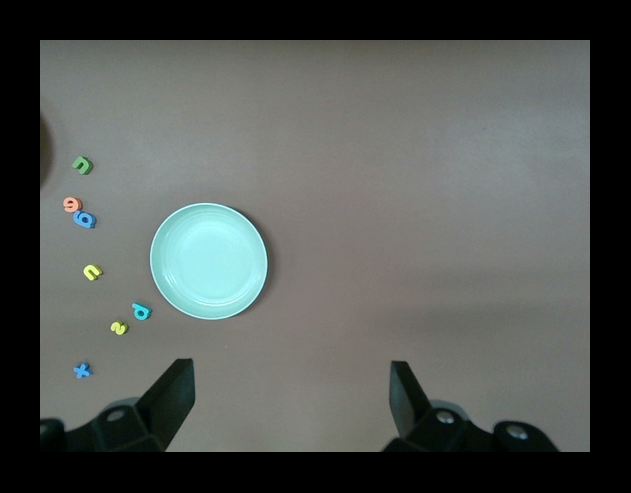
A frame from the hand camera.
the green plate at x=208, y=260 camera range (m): 0.575
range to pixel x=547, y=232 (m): 0.558
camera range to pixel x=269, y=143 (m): 0.549
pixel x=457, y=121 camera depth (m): 0.537
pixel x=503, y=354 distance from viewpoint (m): 0.588
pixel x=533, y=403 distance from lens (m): 0.599
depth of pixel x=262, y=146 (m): 0.550
